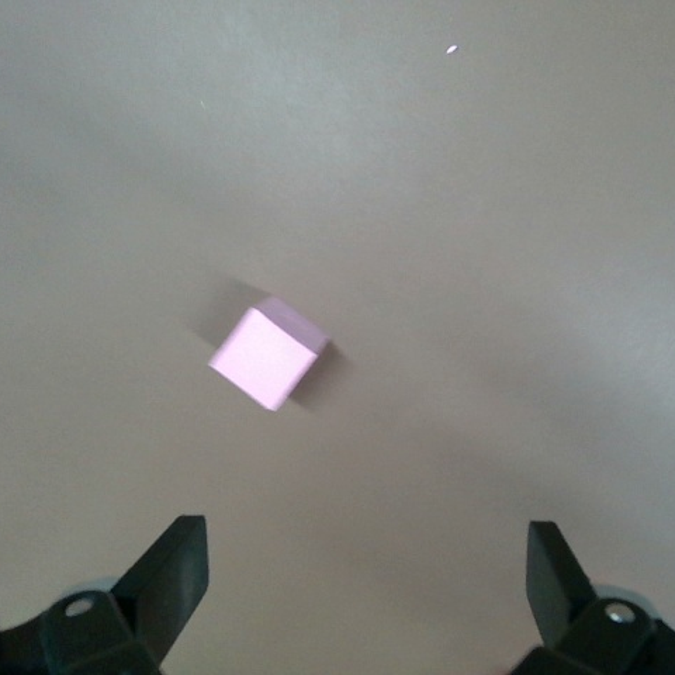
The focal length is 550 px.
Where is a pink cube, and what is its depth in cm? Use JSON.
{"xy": [265, 357], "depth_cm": 42.9}
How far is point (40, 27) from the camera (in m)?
0.44
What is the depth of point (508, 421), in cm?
49.9
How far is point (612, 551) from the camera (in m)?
0.52
